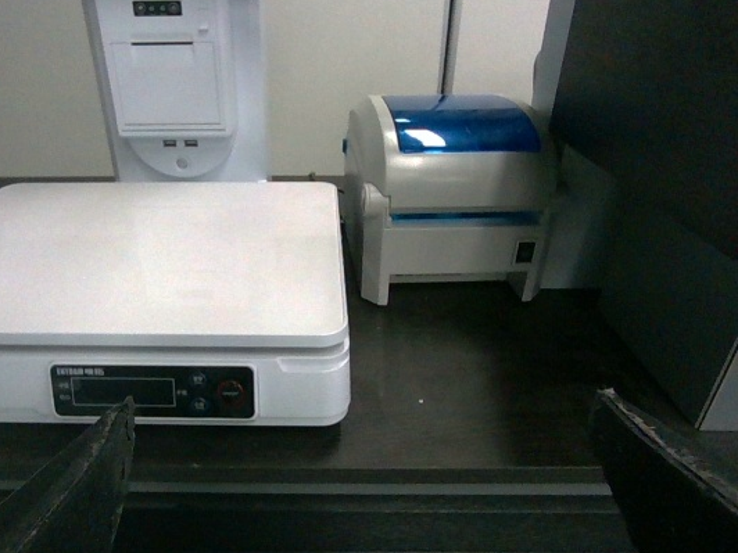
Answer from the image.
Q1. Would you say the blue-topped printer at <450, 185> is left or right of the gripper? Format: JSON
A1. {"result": "right"}

